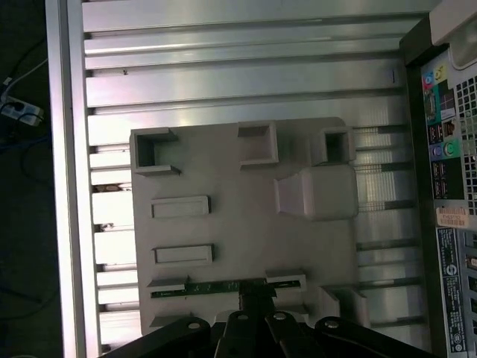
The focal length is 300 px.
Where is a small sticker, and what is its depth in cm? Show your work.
Pixel: (449, 216)
Edges: (452, 226), (453, 207)
Span in pixels = sqrt((453 - 452)^2 + (226 - 207)^2) = 19 px
Actual span ≈ 1.8 cm
Depth = focal length * actual span / span in pixels = 300 * 1.8 / 19 = 28.4 cm
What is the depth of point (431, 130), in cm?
28.0
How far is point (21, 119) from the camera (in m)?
1.086
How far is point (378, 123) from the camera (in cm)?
30.5
